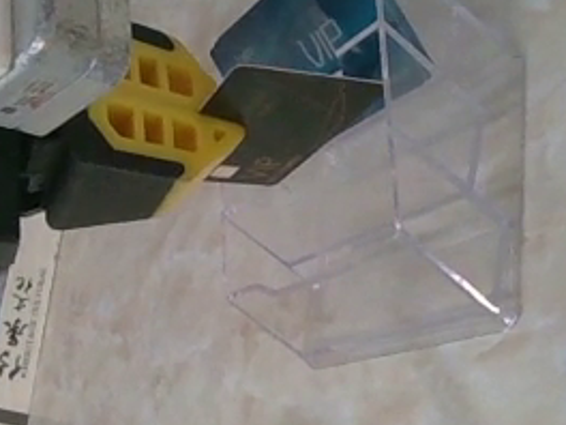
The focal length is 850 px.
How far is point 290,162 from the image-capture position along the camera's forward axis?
318mm

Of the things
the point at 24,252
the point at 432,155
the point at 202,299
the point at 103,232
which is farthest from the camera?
the point at 24,252

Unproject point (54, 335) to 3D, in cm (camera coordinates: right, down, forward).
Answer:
(-18.5, 10.0, 66.5)

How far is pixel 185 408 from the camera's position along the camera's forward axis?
0.43 metres

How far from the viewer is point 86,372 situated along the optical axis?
1.882 ft

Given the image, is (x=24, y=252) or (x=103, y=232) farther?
(x=24, y=252)

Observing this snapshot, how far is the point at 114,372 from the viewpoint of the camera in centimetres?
52.9

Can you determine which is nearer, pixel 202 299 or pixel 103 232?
pixel 202 299

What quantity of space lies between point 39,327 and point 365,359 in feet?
1.48

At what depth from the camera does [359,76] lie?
0.960ft

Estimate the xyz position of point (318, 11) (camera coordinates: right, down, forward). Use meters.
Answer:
(0.011, -0.068, 0.296)

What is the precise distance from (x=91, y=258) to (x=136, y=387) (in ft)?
0.57

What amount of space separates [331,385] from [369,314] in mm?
33

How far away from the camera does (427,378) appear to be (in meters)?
0.28

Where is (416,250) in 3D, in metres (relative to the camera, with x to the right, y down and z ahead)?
(0.047, 0.014, 0.307)

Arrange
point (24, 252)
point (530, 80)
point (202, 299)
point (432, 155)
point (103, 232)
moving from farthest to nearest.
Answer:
point (24, 252)
point (103, 232)
point (202, 299)
point (432, 155)
point (530, 80)

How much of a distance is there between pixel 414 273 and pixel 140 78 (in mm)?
118

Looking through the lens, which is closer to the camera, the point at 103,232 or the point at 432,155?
the point at 432,155

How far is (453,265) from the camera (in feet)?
0.95

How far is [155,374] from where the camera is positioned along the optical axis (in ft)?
1.55

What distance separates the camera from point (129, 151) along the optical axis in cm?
24.6

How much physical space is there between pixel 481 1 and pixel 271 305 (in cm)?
15.5

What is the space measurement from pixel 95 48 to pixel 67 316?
0.50 m
